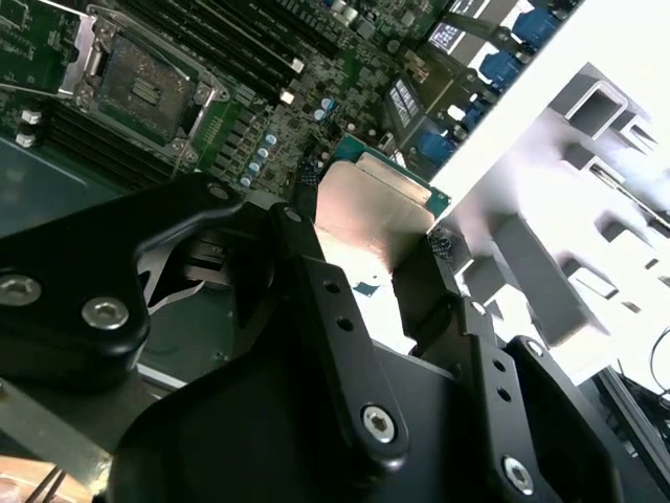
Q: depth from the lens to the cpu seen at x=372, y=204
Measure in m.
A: It's roughly 0.145 m from the lens.
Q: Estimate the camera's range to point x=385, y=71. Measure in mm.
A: That's 288 mm.
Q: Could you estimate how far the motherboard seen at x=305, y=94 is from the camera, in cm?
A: Roughly 29.5 cm.
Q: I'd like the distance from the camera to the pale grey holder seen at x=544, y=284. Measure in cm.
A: Around 29.2 cm.
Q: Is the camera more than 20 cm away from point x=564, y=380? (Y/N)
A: N
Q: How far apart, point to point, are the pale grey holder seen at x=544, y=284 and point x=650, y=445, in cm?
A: Somewhere around 118.5 cm.
